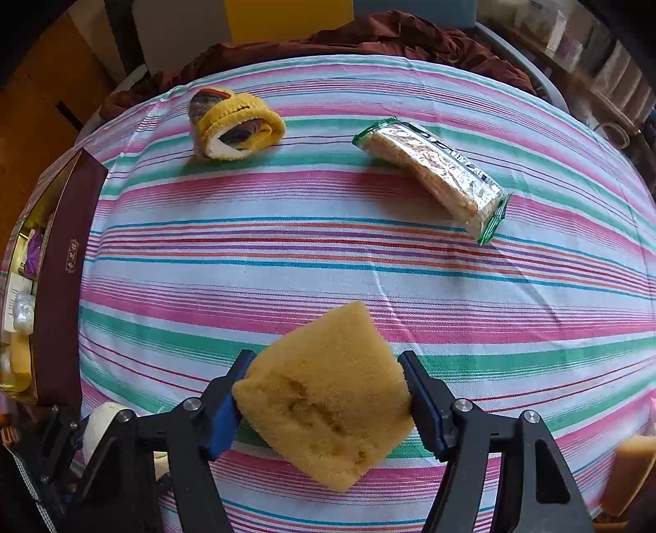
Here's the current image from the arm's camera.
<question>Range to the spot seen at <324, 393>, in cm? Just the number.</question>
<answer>8.3</answer>
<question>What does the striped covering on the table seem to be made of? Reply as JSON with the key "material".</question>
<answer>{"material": "fabric"}</answer>
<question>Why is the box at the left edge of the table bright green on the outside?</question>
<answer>The box at the left is actually dark brown or maroon on the outside, not bright green.</answer>
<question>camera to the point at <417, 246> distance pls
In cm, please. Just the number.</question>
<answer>14.0</answer>
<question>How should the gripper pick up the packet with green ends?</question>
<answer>Gently, across its narrow middle, without crushing it.</answer>
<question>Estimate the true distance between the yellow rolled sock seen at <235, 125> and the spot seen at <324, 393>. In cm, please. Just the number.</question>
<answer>17.0</answer>
